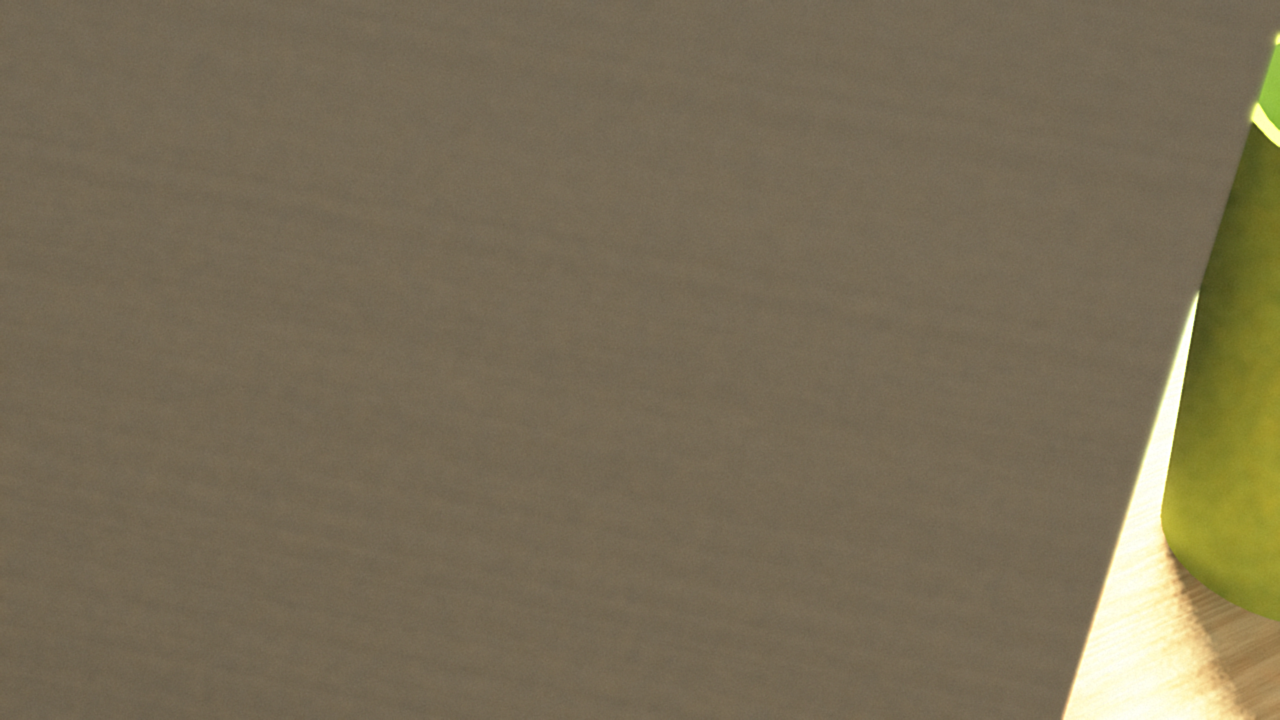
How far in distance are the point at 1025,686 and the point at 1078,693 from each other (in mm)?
172

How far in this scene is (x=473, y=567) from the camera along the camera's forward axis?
0.755 ft

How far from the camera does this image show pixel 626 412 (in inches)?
8.35

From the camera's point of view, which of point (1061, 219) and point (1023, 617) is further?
point (1023, 617)

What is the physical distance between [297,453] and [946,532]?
0.073 m

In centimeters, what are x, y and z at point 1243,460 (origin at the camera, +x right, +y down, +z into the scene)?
(11.9, 2.0, 39.1)

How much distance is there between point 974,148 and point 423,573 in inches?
3.41

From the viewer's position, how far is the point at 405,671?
0.243 metres

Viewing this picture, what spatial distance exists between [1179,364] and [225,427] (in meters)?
0.310

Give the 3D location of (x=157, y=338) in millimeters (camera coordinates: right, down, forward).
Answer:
(-53, -2, 219)

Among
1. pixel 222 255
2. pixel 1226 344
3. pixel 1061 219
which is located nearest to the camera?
pixel 1061 219

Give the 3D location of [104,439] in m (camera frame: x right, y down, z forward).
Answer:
(-0.062, 0.009, 0.230)

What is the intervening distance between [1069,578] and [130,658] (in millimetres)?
119

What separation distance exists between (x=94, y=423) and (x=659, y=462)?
67 mm

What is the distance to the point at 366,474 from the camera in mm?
225

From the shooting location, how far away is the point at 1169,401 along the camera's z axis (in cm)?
46.6

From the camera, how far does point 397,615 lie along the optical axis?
0.237m

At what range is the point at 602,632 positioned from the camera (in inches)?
9.14

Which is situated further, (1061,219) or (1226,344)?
(1226,344)

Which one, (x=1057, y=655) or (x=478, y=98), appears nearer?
(x=478, y=98)

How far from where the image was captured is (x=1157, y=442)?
1.488ft

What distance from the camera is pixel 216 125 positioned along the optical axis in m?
0.201

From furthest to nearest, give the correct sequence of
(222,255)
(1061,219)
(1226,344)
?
(1226,344) > (222,255) > (1061,219)
